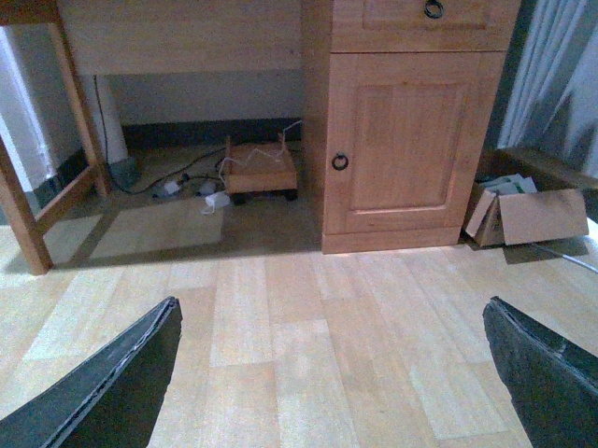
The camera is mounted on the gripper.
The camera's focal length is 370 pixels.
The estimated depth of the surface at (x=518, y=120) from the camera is 1329mm.
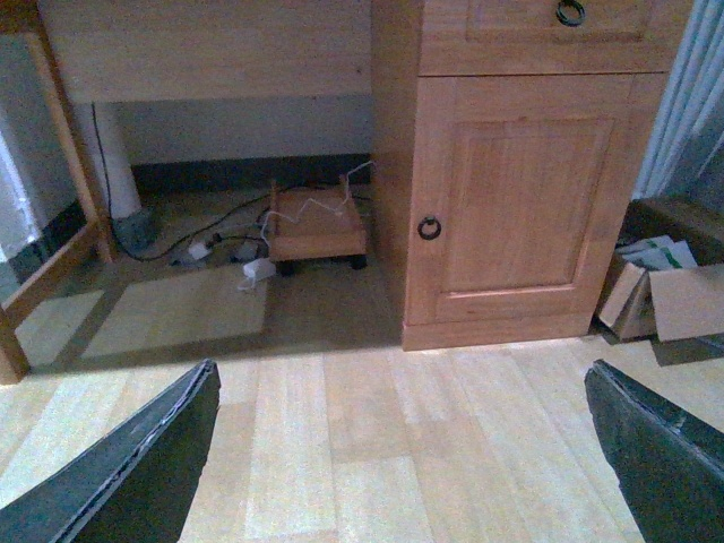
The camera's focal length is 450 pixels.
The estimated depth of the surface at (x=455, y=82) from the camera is 685mm.
